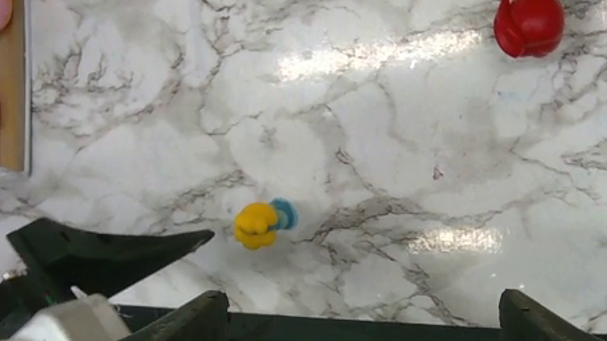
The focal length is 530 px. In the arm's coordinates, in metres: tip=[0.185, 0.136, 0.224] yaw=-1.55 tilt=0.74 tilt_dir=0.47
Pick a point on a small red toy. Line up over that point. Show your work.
Small red toy: pixel (530, 18)
Going straight down, the gripper lands at: (492, 196)
Offset right in the picture ≈ 0.025 m
Offset up in the picture ≈ 0.100 m
Picture right, in the arm's axes = (cos(yaw), sin(yaw)) = (cos(-1.55), sin(-1.55)) = (0.021, -1.000)
Picture up, in the arm's axes = (-sin(yaw), cos(yaw)) = (1.000, 0.021)
Move = offset right × picture right + offset up × picture up = 0.025 × (0.021, -1.000) + 0.100 × (1.000, 0.021) = (0.101, -0.023) m
Target = tip + move = (0.185, 0.136) + (0.101, -0.023) = (0.286, 0.113) m
Distance to move = √(0.101² + (-0.023)²) = 0.104 m
Already lined up (within 0.02 m)? 0.104 ≥ 0.02, so no
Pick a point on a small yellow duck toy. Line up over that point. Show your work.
Small yellow duck toy: pixel (260, 221)
Going straight down, the gripper lands at: (492, 196)
Offset right in the picture ≈ -0.147 m
Offset up in the picture ≈ -0.017 m
Picture right, in the arm's axes = (cos(yaw), sin(yaw)) = (cos(-1.55), sin(-1.55)) = (0.021, -1.000)
Picture up, in the arm's axes = (-sin(yaw), cos(yaw)) = (1.000, 0.021)
Move = offset right × picture right + offset up × picture up = -0.147 × (0.021, -1.000) + (-0.017) × (1.000, 0.021) = (-0.020, 0.147) m
Target = tip + move = (0.185, 0.136) + (-0.020, 0.147) = (0.165, 0.283) m
Distance to move = √((-0.020)² + 0.147²) = 0.148 m
Already lined up (within 0.02 m)? 0.148 ≥ 0.02, so no
